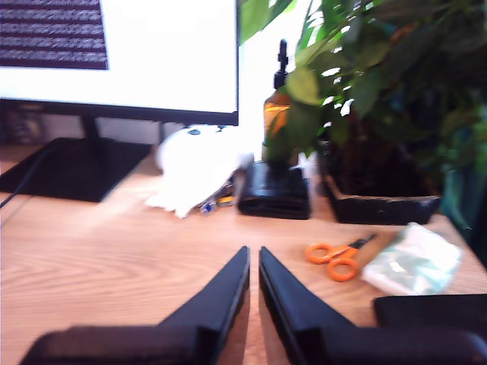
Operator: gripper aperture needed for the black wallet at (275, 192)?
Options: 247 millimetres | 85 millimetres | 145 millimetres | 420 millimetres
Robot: 85 millimetres
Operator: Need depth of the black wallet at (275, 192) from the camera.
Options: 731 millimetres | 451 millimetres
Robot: 451 millimetres
